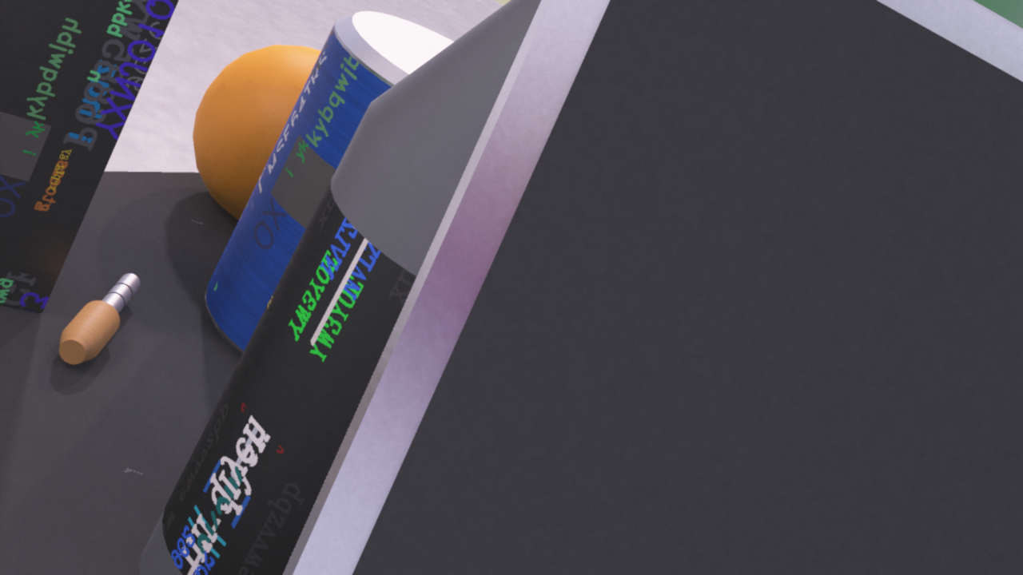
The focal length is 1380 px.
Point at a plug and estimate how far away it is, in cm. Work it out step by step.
Pixel: (97, 323)
Edge pixels: (85, 305), (115, 331)
Size in pixels = √((115 − 85)² + (331 − 305)²) = 40 px
True size ≈ 1.1 cm
Depth = focal length × true size / size in pixels = 1380 × 1.1 / 40 = 38.0 cm
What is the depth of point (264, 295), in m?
0.432
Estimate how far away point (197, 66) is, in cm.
323.3
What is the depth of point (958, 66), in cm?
24.4
